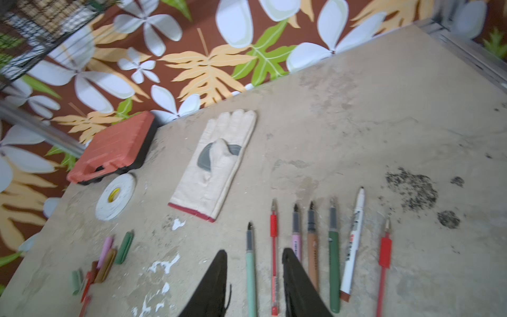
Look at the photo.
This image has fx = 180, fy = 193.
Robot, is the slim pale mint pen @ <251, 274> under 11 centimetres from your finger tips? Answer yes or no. no
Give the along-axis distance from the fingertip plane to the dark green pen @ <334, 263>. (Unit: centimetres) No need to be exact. 7
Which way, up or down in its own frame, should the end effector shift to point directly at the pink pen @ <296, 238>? down
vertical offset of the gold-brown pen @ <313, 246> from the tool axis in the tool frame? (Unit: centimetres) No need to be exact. down by 11
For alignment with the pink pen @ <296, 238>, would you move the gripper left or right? right
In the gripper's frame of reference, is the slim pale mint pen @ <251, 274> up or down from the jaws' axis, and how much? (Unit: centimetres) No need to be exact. down by 16
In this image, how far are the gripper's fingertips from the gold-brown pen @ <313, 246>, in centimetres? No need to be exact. 17
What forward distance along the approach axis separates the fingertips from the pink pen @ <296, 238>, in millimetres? 108
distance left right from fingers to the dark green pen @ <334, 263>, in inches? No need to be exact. right by 4
